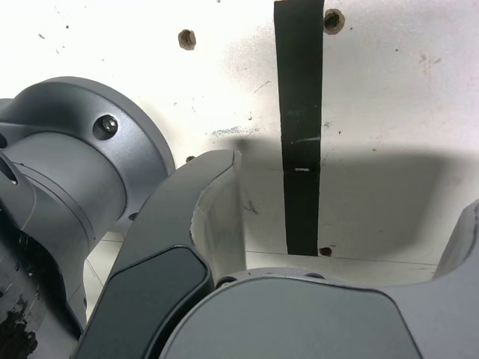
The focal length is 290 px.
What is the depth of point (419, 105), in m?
0.13
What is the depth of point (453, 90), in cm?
12.4
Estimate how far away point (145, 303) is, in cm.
6.4
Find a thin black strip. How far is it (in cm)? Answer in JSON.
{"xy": [298, 18], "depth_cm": 12.0}
